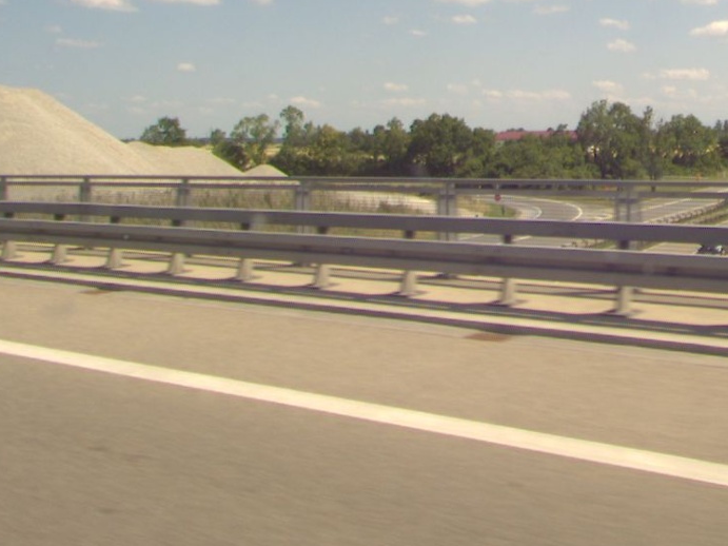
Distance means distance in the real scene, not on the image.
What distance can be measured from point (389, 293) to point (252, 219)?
2.31m

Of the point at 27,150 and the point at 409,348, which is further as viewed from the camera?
the point at 27,150

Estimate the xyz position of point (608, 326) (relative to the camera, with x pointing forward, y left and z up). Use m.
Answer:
(8.95, -2.15, -0.47)

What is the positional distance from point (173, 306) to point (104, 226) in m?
3.17

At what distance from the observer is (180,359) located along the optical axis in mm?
8601

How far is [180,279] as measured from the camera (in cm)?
1337

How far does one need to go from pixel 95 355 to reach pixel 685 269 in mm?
4824

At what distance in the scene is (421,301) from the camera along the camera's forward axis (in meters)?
10.8

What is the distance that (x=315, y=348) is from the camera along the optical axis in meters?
8.86

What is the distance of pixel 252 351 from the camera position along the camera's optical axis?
8.79 meters

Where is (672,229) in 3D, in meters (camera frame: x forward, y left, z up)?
(8.84, -2.71, 0.34)

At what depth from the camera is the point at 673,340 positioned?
322 inches

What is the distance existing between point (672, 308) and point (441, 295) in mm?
2607

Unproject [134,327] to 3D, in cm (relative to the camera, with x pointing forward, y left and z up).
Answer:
(1034, 204, -45)

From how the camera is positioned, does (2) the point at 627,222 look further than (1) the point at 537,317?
Yes

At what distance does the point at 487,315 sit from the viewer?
9.81 m

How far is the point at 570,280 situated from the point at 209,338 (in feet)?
10.5

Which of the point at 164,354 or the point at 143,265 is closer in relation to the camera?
the point at 164,354

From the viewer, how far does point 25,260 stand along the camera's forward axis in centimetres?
1627

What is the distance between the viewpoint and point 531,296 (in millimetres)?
10648

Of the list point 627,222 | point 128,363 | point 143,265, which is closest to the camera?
point 128,363

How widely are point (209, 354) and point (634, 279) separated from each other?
3576mm

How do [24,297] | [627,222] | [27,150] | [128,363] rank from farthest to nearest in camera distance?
[27,150] > [24,297] > [627,222] > [128,363]
